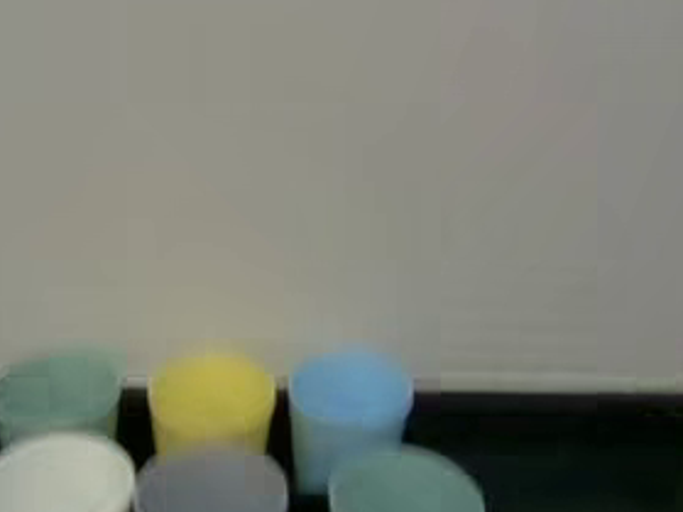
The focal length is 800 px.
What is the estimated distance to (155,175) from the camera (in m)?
0.463

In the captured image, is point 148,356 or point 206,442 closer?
point 206,442

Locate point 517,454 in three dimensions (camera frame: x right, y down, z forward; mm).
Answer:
(122, 139, 575)

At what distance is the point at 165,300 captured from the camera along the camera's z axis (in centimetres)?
50.1

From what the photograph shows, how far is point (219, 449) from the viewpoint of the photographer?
1.352 ft

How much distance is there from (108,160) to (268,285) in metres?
0.125

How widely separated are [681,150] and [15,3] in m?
0.402

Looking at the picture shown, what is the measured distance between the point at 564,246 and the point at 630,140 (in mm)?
75

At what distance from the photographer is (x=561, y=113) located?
1.575ft

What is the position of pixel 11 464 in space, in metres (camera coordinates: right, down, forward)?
(-0.172, 0.108, 0.400)

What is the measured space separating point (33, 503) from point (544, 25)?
1.246 feet

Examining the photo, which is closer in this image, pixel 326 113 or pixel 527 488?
pixel 326 113

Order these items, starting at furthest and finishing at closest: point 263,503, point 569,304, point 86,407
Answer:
point 569,304, point 86,407, point 263,503

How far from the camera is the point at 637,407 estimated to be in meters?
0.570

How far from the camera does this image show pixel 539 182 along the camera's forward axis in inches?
19.48

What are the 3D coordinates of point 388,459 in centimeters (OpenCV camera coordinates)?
(2.3, 10.6, 42.1)

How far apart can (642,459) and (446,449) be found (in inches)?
5.73

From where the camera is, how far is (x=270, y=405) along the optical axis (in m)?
0.461

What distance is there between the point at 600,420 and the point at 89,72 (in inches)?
16.14

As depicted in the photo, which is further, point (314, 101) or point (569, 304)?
point (569, 304)

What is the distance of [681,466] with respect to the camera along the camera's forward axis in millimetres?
584

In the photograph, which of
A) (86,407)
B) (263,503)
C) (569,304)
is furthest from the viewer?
(569,304)

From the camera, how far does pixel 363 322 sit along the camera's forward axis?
0.517 m
